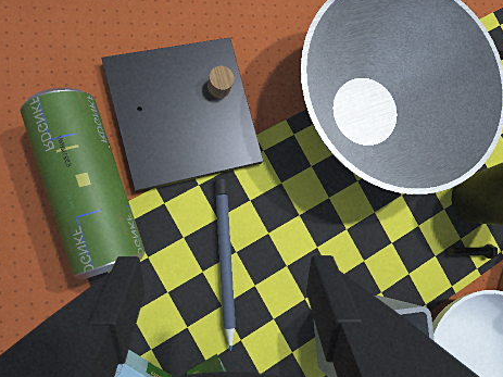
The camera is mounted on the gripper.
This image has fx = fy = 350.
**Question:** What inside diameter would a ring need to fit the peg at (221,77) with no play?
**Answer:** 2.1 cm.

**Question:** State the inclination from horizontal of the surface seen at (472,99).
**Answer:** 54 degrees.

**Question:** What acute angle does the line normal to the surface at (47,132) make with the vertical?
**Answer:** 19 degrees.

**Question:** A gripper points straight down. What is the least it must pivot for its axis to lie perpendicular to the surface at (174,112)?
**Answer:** 0 degrees.

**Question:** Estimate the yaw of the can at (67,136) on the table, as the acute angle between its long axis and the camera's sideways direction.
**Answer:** 71 degrees.

